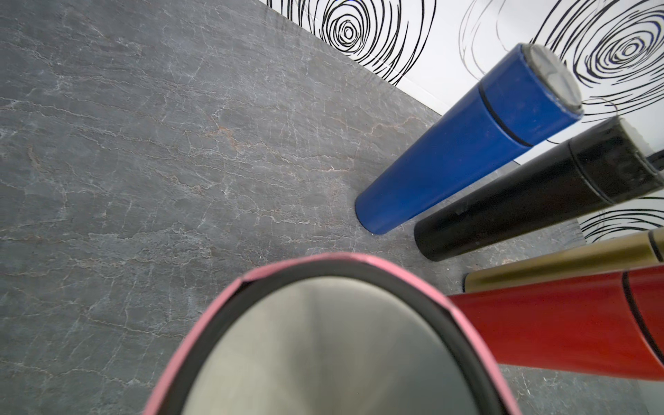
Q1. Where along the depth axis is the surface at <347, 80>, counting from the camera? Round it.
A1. 44 cm

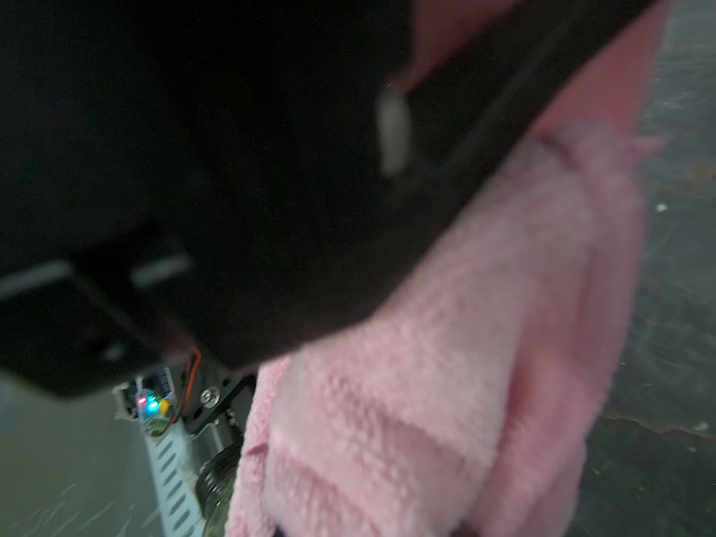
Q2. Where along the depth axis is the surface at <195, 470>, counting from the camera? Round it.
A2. 23 cm

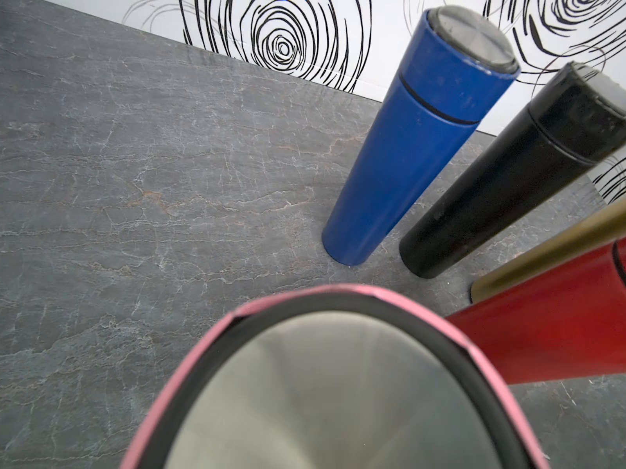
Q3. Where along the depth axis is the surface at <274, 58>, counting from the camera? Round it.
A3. 49 cm

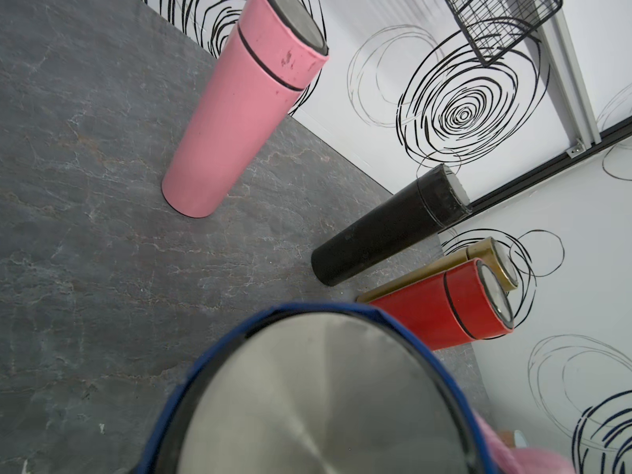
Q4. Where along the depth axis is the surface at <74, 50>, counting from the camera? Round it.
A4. 31 cm

